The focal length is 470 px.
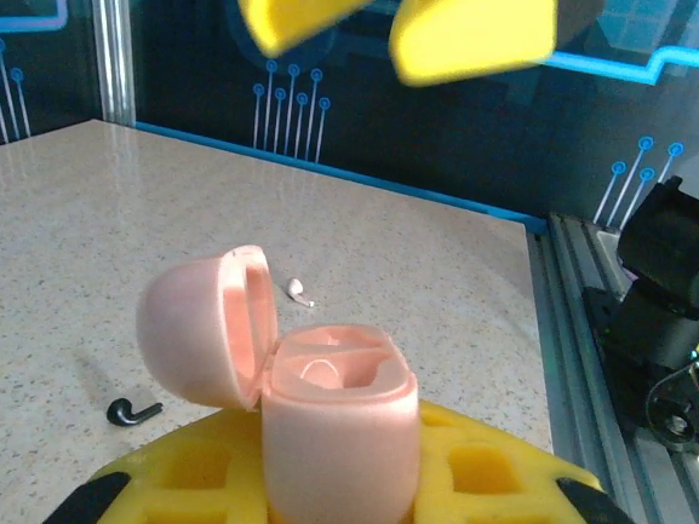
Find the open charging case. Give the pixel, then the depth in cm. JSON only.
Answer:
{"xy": [337, 416], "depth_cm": 5.2}

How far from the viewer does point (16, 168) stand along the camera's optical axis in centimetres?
56.4

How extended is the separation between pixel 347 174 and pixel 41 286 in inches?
18.49

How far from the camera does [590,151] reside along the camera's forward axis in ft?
2.124

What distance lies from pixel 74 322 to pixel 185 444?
1.122ft

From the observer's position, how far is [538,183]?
684 millimetres

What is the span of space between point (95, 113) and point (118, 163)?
22.0 cm

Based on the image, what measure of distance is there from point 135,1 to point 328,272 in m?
0.584

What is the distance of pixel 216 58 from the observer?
28.71 inches

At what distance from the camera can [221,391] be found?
62 millimetres

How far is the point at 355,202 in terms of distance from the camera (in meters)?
0.632

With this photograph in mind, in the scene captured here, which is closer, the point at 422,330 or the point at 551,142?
the point at 422,330

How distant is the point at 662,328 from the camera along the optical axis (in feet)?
1.246

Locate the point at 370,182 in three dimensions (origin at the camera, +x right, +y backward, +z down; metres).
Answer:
(0.032, -0.738, -0.125)

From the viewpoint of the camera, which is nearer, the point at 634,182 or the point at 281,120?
the point at 634,182

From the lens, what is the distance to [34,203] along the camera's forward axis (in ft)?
1.628

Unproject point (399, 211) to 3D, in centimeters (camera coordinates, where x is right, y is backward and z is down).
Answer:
(6.6, -63.0, -6.8)

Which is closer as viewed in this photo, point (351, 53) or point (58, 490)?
point (58, 490)
